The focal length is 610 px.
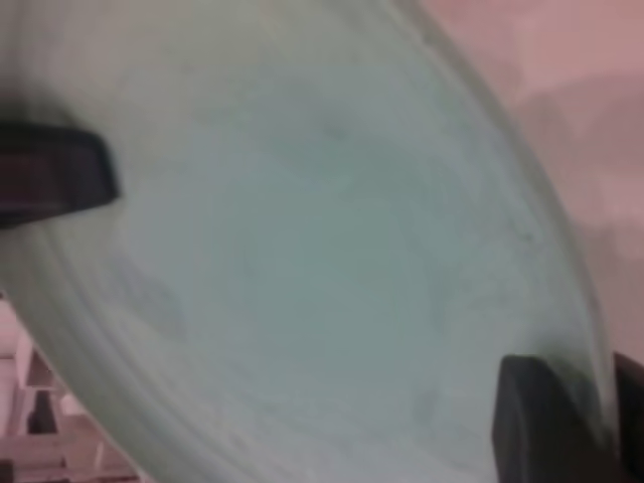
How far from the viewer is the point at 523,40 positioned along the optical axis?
254 millimetres

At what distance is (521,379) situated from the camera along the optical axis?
10.0cm

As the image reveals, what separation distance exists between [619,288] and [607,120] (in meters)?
0.060

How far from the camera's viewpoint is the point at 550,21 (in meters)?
0.244

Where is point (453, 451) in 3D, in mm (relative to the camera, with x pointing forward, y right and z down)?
(154, 34, 51)

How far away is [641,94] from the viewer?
0.690 ft

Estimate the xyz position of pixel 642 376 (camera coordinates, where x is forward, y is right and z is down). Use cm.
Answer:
(11.4, 6.0, 2.4)

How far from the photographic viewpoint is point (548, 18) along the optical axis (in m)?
0.245

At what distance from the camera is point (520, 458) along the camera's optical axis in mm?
87

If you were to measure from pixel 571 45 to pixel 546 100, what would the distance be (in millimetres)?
21

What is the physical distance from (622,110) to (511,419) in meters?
0.159

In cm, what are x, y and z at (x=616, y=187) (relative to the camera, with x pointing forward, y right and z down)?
(21.4, 10.4, -2.0)

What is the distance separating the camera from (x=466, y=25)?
0.925 feet

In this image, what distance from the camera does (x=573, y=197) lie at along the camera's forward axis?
22.7cm

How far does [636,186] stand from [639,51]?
0.047 m

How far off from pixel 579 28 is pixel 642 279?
0.099 metres

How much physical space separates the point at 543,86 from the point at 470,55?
0.151ft

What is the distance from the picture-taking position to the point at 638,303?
0.666 feet
